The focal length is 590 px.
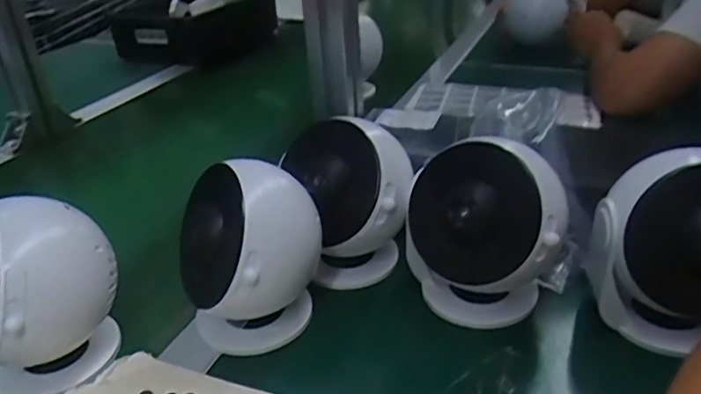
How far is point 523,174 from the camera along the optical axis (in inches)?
15.09

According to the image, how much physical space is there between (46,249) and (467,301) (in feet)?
0.940

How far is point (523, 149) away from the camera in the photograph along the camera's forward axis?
15.67 inches

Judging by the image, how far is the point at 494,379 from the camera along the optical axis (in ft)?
1.243

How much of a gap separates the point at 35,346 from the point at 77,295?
38mm

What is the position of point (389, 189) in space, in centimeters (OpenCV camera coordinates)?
(2.8, -0.5, 42.8)

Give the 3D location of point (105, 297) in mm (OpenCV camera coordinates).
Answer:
(-163, 67, 393)

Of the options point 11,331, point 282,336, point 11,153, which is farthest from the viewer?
point 11,153

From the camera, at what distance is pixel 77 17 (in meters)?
1.541

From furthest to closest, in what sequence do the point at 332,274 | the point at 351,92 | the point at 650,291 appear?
the point at 351,92, the point at 332,274, the point at 650,291

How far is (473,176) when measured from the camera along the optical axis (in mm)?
400

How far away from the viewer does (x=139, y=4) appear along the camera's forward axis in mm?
1708

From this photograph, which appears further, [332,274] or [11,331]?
[332,274]

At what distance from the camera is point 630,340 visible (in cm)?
39.7

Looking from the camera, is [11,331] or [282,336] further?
[282,336]

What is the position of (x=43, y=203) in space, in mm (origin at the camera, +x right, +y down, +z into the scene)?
(-201, 4, 387)

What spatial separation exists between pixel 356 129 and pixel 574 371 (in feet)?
0.746

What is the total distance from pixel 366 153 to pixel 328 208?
51 millimetres

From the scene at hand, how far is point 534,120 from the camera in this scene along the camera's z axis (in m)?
0.554

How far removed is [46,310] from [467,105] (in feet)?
1.953

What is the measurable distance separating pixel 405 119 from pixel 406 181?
18.0cm

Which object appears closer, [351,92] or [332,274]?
[332,274]

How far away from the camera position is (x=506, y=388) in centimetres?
37.2
